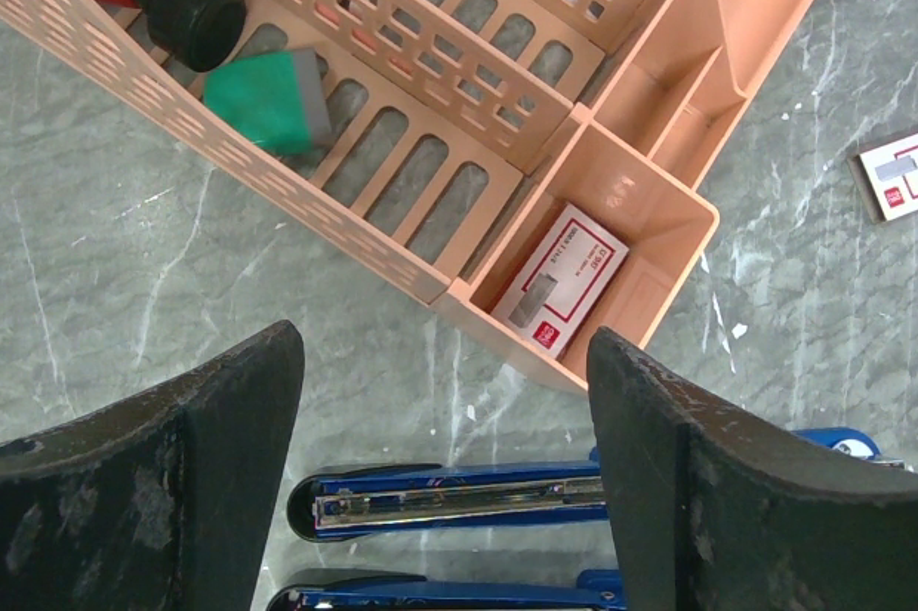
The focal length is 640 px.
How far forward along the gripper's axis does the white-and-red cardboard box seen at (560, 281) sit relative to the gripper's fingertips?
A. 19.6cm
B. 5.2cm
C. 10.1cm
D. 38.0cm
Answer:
C
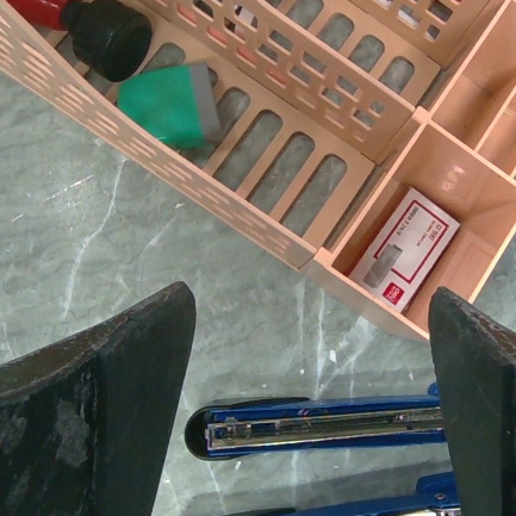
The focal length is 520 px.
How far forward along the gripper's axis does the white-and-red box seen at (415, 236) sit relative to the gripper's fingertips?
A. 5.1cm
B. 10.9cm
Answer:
B
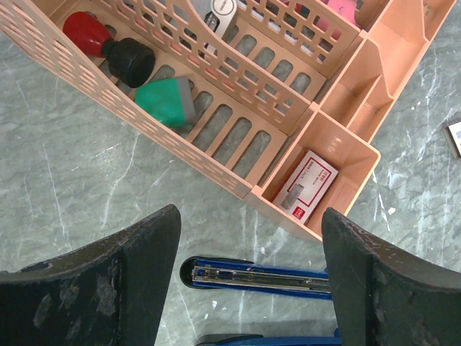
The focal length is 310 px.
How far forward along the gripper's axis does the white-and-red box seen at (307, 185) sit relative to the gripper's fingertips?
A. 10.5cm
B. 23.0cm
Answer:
A
